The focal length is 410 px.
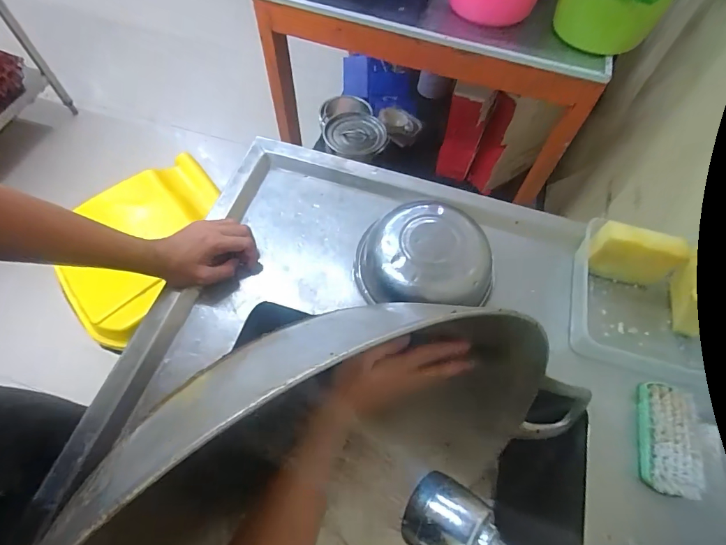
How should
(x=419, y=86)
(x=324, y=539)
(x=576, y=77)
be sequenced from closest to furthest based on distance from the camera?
1. (x=324, y=539)
2. (x=576, y=77)
3. (x=419, y=86)

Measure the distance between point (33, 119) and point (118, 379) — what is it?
1.88 metres

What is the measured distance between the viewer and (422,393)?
1.520 ft

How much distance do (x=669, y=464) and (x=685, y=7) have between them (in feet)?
3.40

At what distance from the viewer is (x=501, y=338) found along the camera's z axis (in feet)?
1.47

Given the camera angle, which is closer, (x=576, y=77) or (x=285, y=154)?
(x=285, y=154)

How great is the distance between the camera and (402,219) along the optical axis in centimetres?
56.2

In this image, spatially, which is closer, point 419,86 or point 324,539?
point 324,539

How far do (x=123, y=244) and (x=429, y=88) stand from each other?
60.70 inches

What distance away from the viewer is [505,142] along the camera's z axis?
1.29 m

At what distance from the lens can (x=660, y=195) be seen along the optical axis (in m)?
1.12

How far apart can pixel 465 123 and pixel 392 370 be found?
41.01 inches

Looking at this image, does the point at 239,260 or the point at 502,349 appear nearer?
the point at 502,349

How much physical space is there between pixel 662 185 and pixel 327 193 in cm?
99.9

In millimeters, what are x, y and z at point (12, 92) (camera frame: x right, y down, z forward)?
(-1307, -671, 1514)

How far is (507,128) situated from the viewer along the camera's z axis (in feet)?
4.10

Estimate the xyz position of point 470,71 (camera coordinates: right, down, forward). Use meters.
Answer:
(0.240, -0.450, 0.910)

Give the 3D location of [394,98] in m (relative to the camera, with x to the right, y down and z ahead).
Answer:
(0.134, -0.748, 1.749)

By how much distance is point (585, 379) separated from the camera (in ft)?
1.74

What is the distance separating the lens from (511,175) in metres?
1.41

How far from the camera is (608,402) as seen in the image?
521 millimetres

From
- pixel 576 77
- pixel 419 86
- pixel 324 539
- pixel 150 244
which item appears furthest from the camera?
pixel 419 86

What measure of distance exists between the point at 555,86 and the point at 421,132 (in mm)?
722
